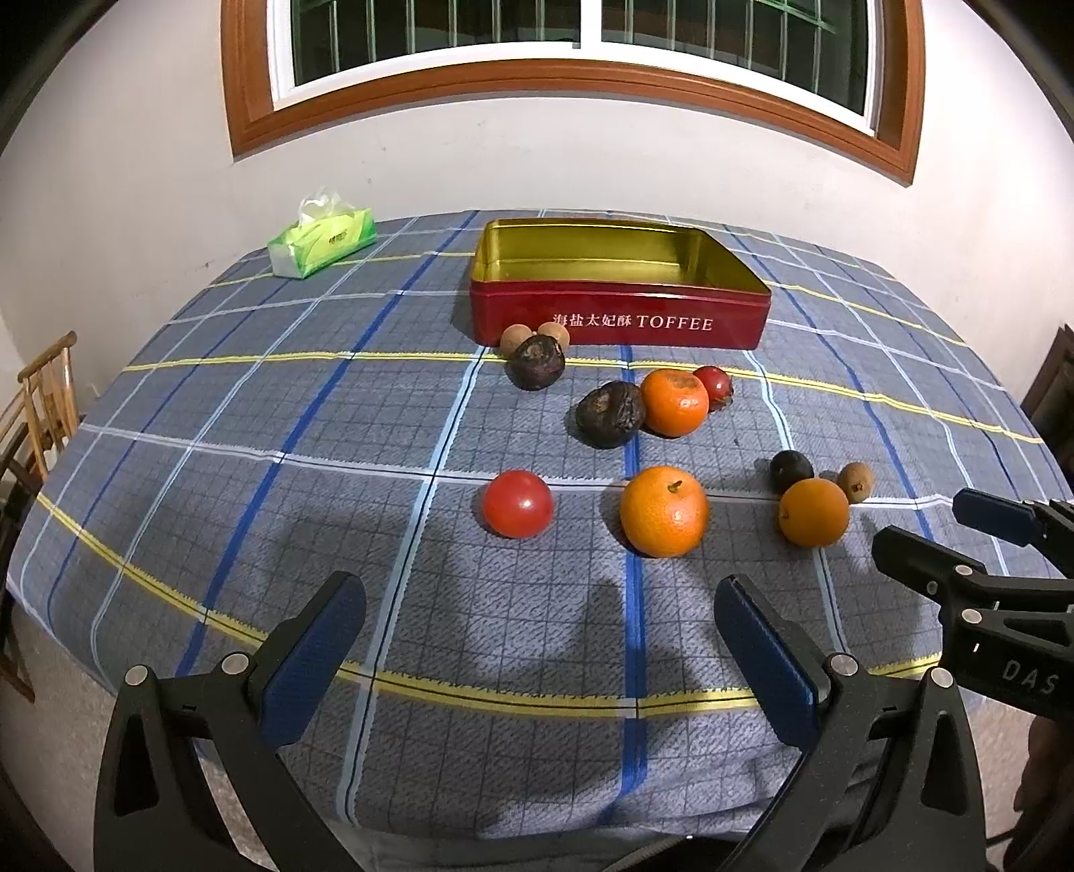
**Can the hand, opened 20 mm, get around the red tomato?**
Nope.

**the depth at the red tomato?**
That's 174 mm.

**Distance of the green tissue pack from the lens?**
Close to 421 mm.

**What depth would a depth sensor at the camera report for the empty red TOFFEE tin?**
Estimated at 284 mm.

